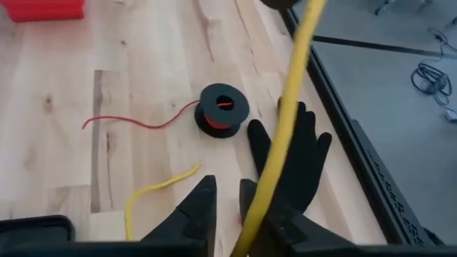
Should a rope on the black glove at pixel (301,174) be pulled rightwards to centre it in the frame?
No.
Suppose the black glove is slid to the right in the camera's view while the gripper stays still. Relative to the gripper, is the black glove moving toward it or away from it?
Away from it.
